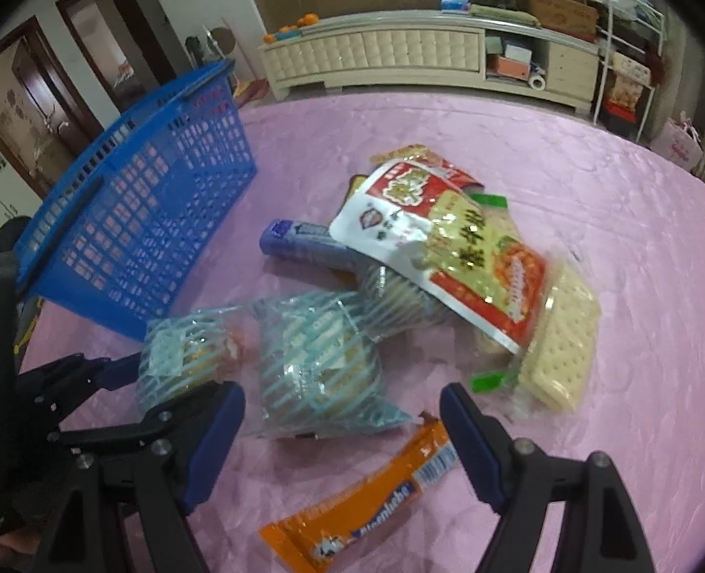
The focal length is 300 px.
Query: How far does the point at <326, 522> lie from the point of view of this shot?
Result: roughly 10.8 centimetres
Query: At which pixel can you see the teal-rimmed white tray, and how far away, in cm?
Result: can't see any teal-rimmed white tray
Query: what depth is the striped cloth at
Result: not visible
